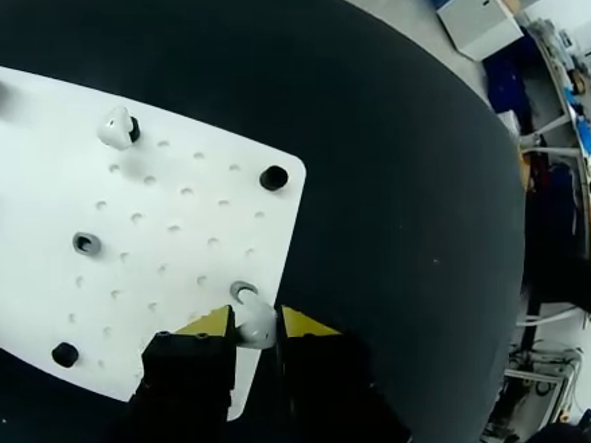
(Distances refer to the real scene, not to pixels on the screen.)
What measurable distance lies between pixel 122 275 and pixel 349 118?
0.17m

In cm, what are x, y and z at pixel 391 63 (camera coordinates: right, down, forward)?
(9.4, -14.3, 22.3)

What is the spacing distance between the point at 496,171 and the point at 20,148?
1.466 ft

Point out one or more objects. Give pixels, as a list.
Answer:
- earbud [251,332]

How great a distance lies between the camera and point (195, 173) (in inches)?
5.34

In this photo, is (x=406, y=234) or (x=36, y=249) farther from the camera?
(x=406, y=234)

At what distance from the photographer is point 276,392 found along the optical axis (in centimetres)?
14.9

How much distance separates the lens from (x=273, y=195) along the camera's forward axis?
0.15 metres

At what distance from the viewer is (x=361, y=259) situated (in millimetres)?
182

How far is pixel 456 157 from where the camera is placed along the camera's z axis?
0.25 meters

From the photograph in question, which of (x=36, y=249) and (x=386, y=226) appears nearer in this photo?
(x=36, y=249)

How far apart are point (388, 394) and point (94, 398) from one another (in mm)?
203

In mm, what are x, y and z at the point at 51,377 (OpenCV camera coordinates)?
(-130, 93, 96)

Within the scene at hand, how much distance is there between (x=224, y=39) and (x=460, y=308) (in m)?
0.30

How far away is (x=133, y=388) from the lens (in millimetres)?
111

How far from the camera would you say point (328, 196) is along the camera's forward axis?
0.18 meters

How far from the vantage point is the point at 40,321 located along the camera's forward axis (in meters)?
0.09

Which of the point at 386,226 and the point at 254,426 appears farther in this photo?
the point at 386,226
